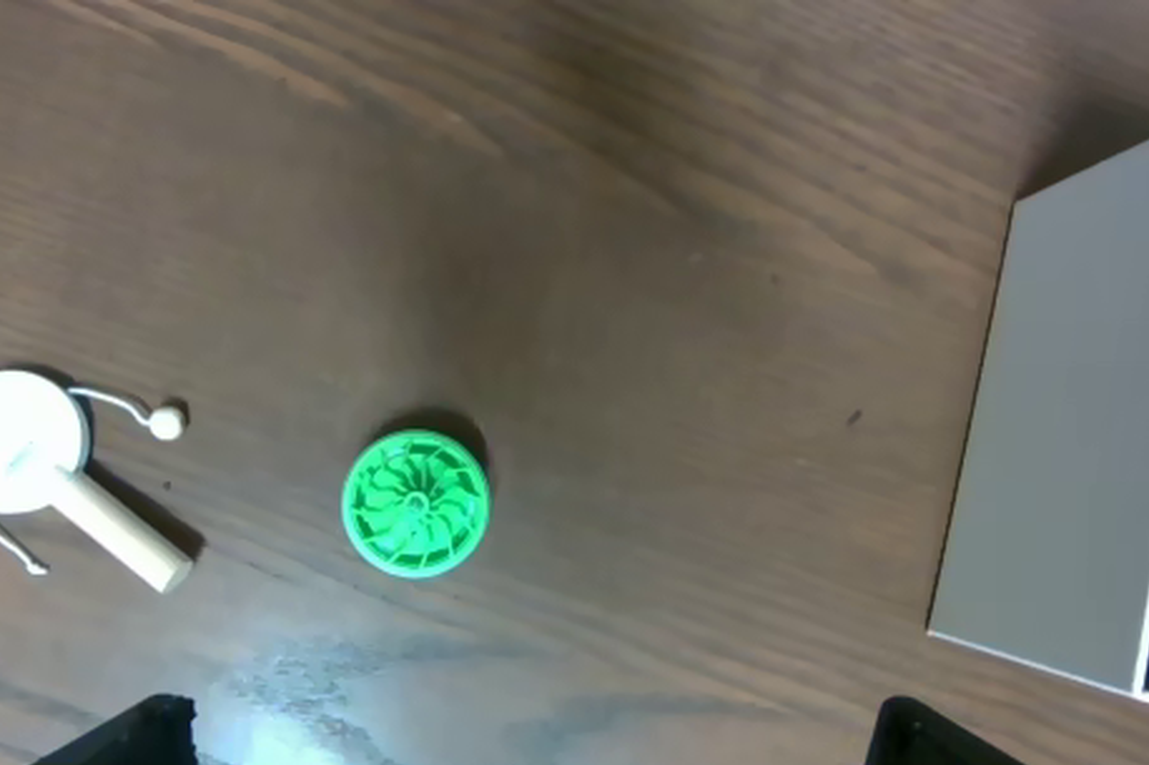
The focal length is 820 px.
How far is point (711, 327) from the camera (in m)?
0.326
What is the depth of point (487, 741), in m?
0.312
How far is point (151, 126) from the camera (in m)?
0.304
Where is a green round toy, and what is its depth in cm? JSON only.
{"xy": [415, 502], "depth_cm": 28.7}
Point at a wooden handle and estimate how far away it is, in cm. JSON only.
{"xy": [124, 532], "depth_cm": 28.4}
